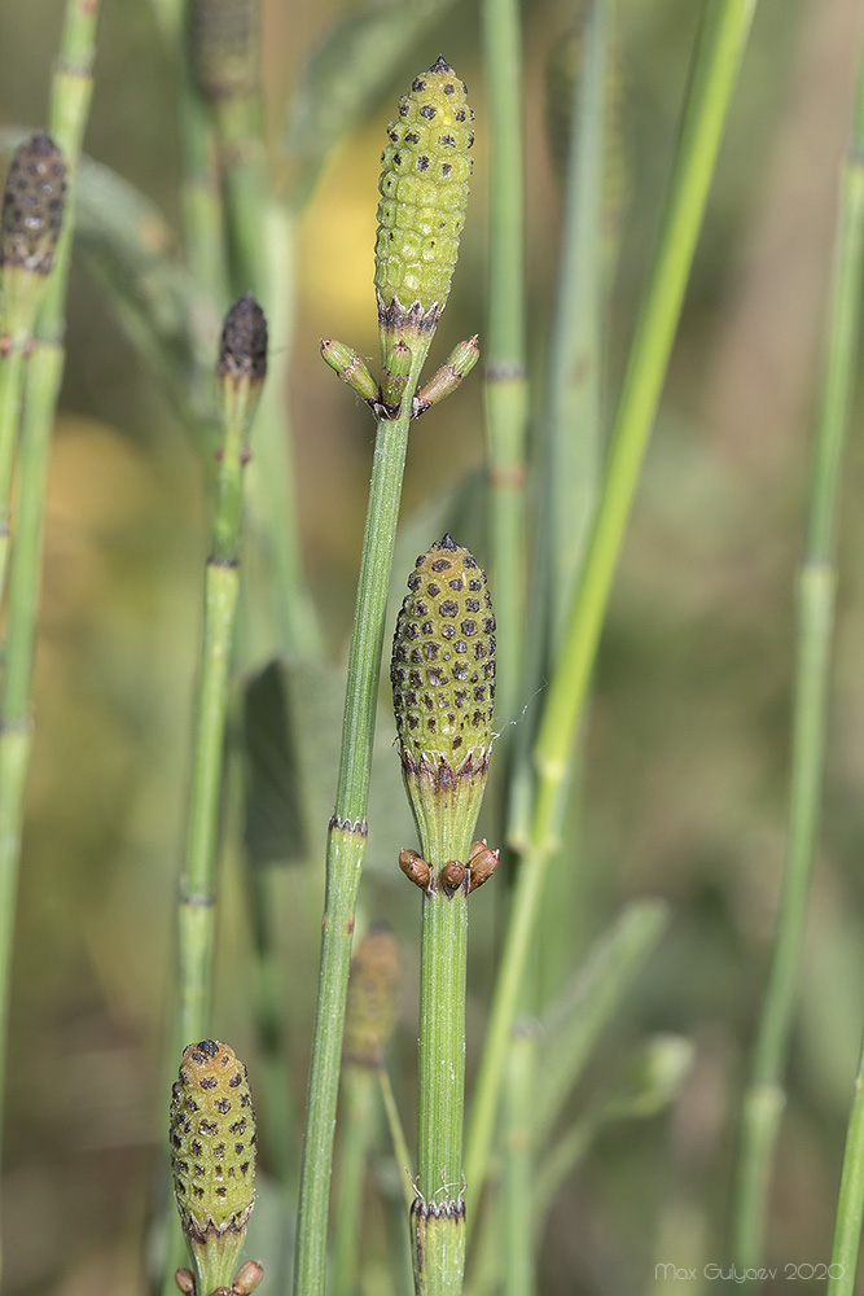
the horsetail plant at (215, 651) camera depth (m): 0.137
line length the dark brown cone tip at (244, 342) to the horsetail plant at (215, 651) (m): 0.020
